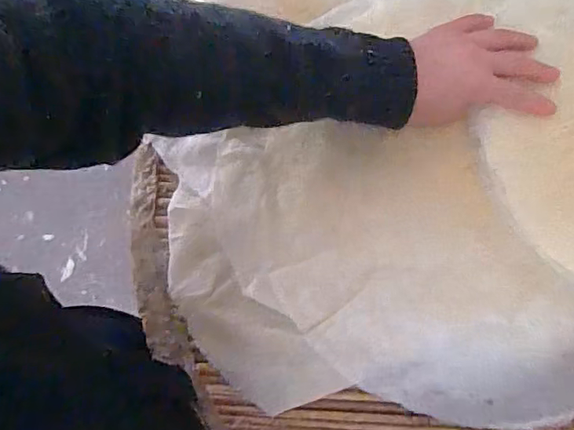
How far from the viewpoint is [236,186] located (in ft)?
1.42

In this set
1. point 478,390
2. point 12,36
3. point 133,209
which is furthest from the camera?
point 133,209

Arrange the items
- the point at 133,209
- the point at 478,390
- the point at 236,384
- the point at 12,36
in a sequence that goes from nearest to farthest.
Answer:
the point at 12,36
the point at 478,390
the point at 236,384
the point at 133,209

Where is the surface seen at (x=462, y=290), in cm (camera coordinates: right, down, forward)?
(14.2, 6.2, 37.9)

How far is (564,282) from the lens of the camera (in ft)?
1.19

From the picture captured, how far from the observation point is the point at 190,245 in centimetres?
42.8

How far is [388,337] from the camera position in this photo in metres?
0.38

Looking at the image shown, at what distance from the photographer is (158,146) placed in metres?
0.46

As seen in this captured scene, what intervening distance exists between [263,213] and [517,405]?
252 millimetres

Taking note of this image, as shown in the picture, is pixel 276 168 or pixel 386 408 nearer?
pixel 386 408

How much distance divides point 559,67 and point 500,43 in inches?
2.69

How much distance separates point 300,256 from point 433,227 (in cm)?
11.2

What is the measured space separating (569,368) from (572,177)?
0.513 feet

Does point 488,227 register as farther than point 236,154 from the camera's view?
No

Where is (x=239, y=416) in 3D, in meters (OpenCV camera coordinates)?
(-0.033, 0.156, 0.399)

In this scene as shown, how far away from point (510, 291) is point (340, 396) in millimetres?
158

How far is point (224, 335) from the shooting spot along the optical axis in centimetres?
41.3

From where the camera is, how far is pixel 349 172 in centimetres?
41.6

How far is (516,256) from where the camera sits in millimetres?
376

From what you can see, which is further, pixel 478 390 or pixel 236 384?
pixel 236 384

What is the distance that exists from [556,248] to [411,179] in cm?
13.1

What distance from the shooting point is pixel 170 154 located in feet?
1.49

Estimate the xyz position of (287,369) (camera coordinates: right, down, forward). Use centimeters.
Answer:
(0.3, 12.2, 39.6)
